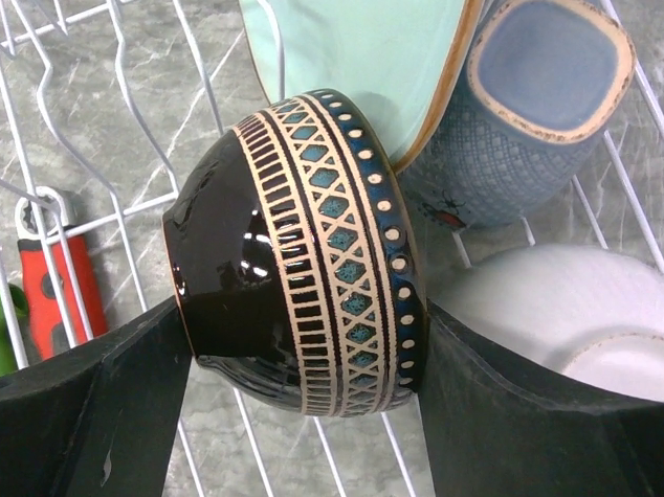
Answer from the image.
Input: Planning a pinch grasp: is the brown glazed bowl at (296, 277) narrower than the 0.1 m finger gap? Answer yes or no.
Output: yes
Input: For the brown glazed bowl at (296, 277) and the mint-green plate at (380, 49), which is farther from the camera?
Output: mint-green plate
